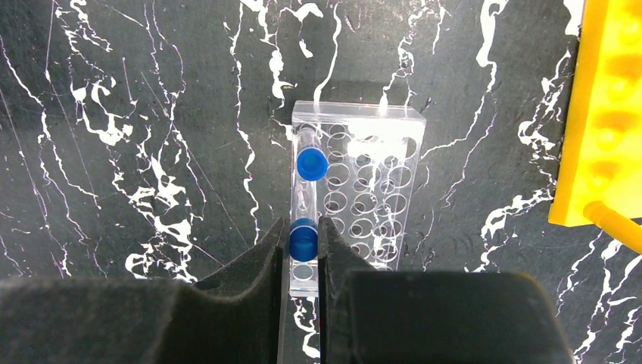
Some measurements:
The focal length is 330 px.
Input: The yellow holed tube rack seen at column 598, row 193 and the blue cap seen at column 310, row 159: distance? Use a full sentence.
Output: The distance of the yellow holed tube rack seen at column 598, row 193 from the blue cap seen at column 310, row 159 is about 0.218 meters.
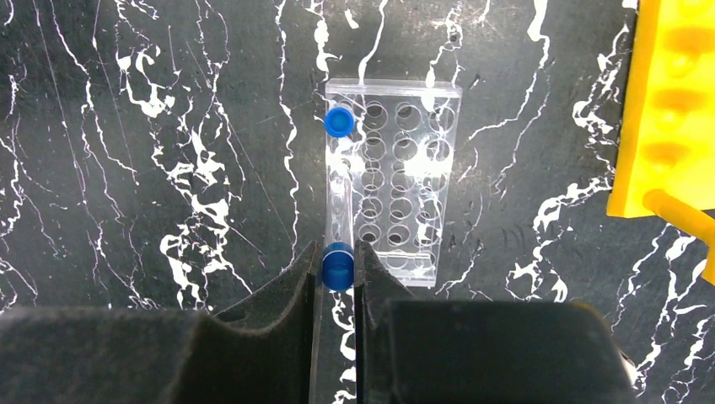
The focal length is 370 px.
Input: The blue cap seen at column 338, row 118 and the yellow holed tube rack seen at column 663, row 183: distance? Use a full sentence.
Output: The distance of the blue cap seen at column 338, row 118 from the yellow holed tube rack seen at column 663, row 183 is about 0.225 meters.
